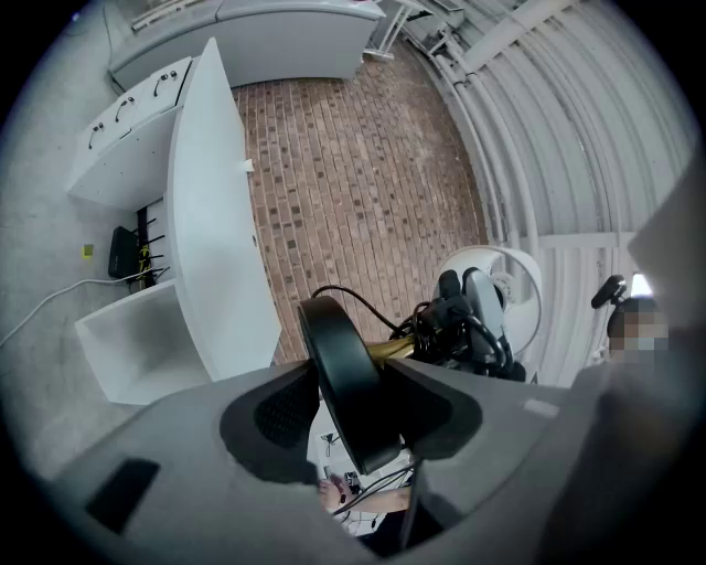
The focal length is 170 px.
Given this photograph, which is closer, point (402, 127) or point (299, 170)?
point (299, 170)

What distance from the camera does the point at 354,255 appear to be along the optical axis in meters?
0.952

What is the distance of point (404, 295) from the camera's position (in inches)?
42.37

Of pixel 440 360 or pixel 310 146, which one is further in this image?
pixel 310 146

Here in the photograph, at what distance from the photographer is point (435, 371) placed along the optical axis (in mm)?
79

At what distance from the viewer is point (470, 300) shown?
139 mm

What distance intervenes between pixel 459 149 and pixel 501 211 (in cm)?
67.2

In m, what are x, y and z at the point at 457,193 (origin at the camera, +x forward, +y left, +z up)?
(1.143, -0.855, 0.706)

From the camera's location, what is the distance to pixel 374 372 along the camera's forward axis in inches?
3.53

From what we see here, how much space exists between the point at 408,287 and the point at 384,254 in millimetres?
286

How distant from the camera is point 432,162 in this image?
1.050 metres

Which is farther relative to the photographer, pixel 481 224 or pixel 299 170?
pixel 481 224

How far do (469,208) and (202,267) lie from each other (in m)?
1.722

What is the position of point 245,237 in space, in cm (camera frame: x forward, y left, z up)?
(62.0, 45.2, 17.7)

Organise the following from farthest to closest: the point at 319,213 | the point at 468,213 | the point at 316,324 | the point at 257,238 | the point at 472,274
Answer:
the point at 468,213 > the point at 319,213 > the point at 257,238 > the point at 472,274 > the point at 316,324

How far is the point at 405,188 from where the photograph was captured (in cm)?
100.3

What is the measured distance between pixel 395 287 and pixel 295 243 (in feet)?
2.176

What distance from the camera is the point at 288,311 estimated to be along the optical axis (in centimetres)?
87.6

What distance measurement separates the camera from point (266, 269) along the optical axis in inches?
32.36

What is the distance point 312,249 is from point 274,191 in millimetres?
387

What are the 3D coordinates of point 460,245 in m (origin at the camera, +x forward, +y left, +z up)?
(1.195, -0.870, 0.277)

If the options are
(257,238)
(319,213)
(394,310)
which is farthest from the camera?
(394,310)

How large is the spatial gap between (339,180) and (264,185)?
1.380 ft
